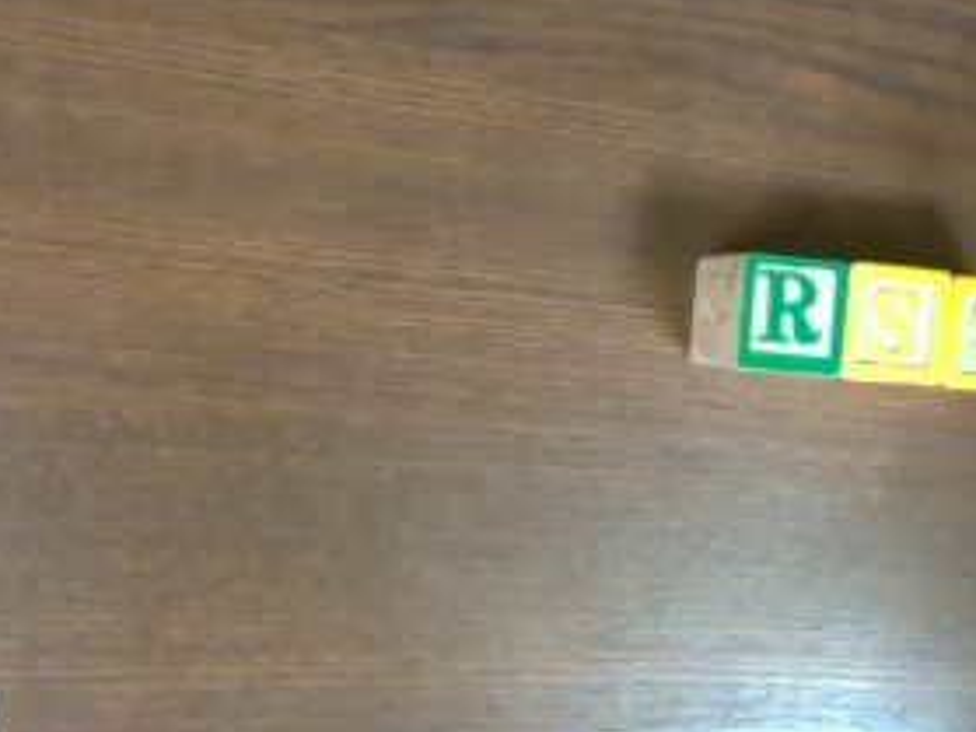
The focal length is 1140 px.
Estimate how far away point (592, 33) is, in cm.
30.9
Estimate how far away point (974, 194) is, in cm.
34.0
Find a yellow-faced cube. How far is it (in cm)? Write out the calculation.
Position in the image: (904, 295)
Opposite edges: (895, 384), (901, 268)
Span in the image = sqrt((901 - 895)**2 + (384 - 268)**2) = 116 px
Actual span ~ 3.0 cm
Depth = focal length * actual span / span in the image = 1140 * 3.0 / 116 = 29.5 cm
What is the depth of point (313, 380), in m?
0.292
